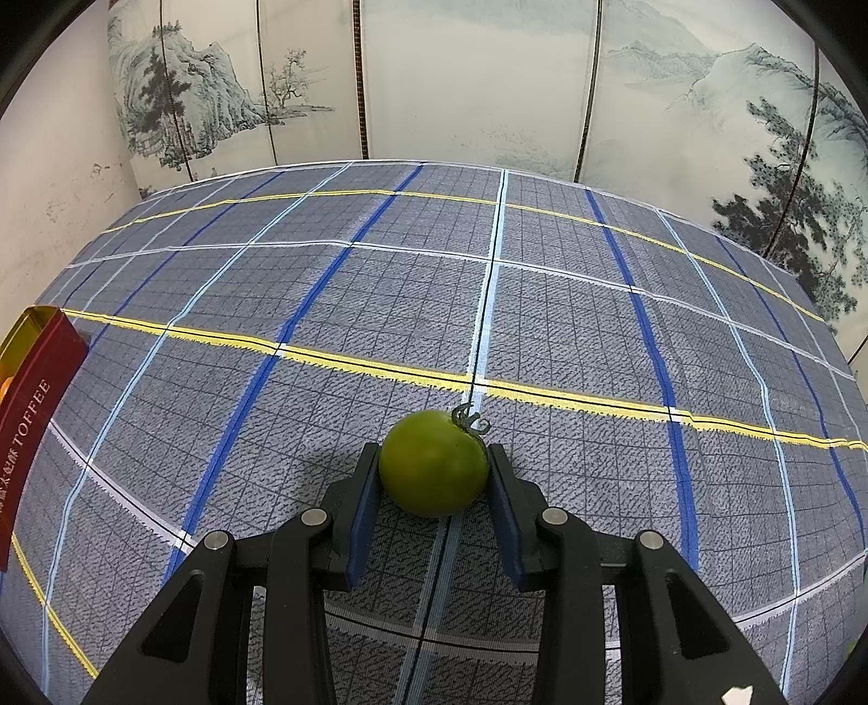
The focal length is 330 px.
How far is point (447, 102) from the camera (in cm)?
54.2
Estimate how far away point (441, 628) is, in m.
0.086
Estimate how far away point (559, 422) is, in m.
0.138
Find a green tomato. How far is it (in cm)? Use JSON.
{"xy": [433, 469], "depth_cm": 9.6}
